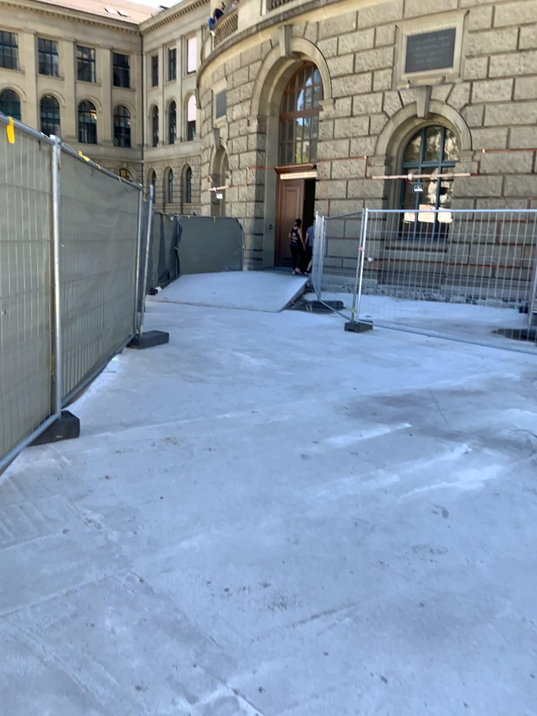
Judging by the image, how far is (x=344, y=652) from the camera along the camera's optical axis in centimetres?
212

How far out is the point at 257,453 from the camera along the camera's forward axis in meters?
4.06

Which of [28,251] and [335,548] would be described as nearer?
[335,548]

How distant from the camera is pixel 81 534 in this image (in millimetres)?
2830

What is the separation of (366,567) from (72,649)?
1.28 meters

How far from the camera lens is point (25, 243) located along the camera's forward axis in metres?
3.45

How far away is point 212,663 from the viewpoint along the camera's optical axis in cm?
203

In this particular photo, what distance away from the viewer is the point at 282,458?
3982mm

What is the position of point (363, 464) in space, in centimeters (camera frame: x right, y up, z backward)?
(62, -72, -396)

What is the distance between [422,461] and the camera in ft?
13.4

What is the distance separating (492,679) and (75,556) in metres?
1.74

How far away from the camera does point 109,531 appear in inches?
113

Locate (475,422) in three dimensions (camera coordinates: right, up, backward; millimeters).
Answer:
(1704, -550, -4949)

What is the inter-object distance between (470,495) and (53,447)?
2.64m

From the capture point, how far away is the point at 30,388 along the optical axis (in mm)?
3750

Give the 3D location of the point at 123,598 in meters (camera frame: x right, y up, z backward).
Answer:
(-0.58, -0.95, -2.35)

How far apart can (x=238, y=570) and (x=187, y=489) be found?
89 cm

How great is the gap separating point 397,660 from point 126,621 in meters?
0.99

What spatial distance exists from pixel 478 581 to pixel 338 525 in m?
0.73
